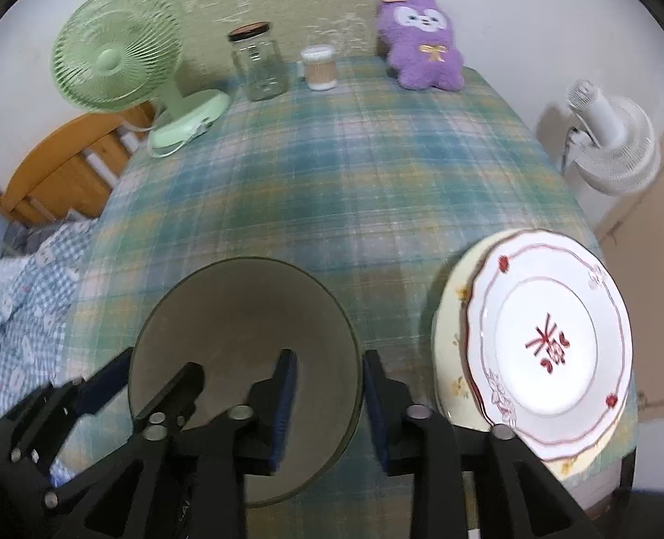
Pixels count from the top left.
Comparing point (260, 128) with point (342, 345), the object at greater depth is point (260, 128).
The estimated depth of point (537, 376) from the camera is 0.163 metres.
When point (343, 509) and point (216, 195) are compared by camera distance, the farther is point (216, 195).
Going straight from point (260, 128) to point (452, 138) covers 0.274 metres.
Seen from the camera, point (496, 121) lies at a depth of 0.346 metres.
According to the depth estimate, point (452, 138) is 0.327 metres from the camera.
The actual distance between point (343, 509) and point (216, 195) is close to 0.353 metres.
